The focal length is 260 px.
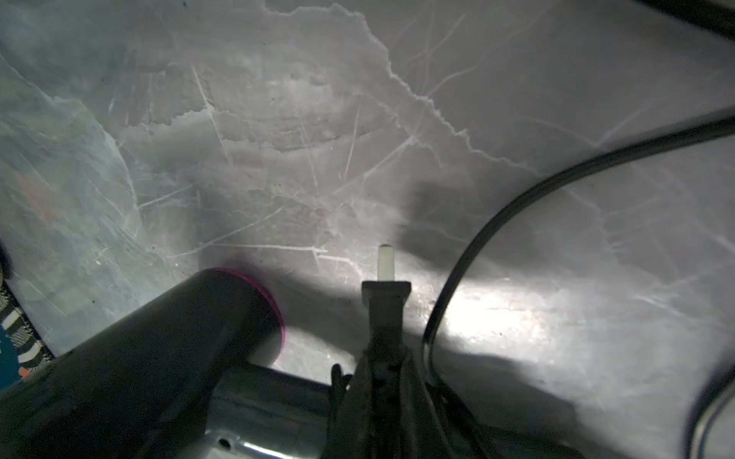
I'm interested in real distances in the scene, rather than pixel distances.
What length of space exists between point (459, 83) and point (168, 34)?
0.16m

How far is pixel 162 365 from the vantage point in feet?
0.37

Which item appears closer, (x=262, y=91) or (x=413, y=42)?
(x=413, y=42)

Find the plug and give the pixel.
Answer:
(386, 294)

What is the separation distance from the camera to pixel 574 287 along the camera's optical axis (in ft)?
0.33

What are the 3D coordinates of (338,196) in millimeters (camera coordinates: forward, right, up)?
(128, -20, 13)

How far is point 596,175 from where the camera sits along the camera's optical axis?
91mm

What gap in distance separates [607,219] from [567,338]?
1.92 inches

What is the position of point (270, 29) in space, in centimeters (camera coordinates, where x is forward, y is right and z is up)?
(11.9, -5.0, 8.3)

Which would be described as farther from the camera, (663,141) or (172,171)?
(172,171)

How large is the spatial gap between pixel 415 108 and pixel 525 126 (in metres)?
0.04

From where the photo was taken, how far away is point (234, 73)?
0.13 m

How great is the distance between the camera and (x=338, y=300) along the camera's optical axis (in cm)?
14.4

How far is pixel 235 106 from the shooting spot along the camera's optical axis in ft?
0.45

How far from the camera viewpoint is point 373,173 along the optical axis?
0.389 feet

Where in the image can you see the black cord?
(432, 324)

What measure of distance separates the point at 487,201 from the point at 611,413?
10.0 centimetres

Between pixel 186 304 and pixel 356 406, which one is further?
pixel 186 304

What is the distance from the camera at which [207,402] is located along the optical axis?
0.383 feet
